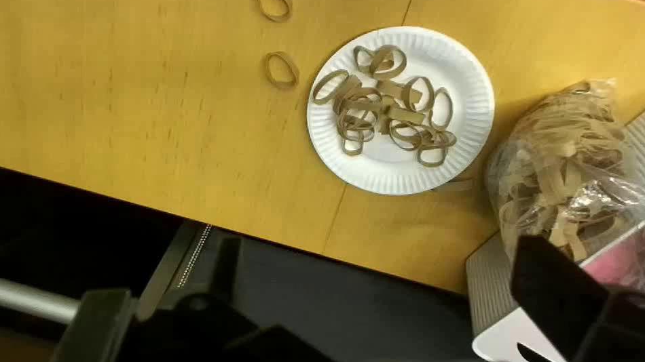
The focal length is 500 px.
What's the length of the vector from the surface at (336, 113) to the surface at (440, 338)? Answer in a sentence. As the crow flies, the surface at (336, 113) to the surface at (440, 338) is 399 mm.
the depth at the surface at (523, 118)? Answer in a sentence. The estimated depth of the surface at (523, 118) from the camera is 615 mm.
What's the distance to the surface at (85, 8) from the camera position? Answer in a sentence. The range from the camera to the surface at (85, 8) is 626 mm.
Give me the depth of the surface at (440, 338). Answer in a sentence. The z-distance from the camera to the surface at (440, 338) is 787 mm.
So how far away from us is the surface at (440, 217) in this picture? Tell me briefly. The depth at the surface at (440, 217) is 730 mm.
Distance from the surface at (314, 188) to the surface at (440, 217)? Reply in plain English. Straight-line distance, the surface at (440, 217) to the surface at (314, 188): 187 mm.
